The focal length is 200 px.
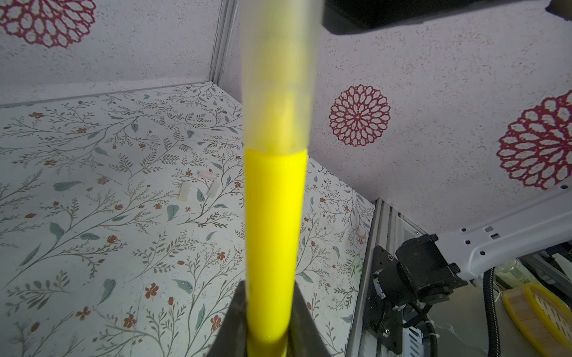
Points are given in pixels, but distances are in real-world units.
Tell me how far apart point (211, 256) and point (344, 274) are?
0.882ft

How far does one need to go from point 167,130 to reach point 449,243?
59.6cm

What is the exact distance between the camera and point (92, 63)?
1.557 ft

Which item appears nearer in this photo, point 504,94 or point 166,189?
point 166,189

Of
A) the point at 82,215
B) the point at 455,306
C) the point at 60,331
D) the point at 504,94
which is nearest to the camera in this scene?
the point at 60,331

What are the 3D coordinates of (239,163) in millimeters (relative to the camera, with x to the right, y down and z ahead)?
(-76, -32, 513)

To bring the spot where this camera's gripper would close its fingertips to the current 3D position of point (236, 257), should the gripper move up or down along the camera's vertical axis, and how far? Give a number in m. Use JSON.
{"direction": "down", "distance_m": 0.080}

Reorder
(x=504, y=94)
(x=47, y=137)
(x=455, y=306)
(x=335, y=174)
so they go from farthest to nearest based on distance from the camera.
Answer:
(x=335, y=174) → (x=455, y=306) → (x=504, y=94) → (x=47, y=137)

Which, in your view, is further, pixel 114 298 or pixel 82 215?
pixel 82 215

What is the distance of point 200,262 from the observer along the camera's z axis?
319mm

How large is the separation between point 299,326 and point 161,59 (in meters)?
0.736

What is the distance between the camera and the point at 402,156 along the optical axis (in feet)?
1.887

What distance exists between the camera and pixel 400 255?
357 millimetres

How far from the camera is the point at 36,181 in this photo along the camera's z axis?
0.305 m

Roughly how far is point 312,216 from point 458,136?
1.344 ft

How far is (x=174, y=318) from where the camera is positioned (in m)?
0.261

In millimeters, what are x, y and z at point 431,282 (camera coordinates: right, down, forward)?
(252, 154, 310)

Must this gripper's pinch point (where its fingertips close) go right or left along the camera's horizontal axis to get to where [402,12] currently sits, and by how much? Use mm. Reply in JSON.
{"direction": "right", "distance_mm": 53}

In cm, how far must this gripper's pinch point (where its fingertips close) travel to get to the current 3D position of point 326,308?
31.9

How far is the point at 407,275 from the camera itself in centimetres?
34.3

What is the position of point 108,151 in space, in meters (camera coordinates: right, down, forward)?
(-0.310, -0.045, 0.387)

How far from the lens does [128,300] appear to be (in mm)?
256

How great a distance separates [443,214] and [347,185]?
27.2 cm

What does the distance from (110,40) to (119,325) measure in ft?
1.848

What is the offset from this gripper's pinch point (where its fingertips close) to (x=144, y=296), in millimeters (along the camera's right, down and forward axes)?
(-163, 98, 170)

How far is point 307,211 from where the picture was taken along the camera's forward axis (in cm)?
49.1
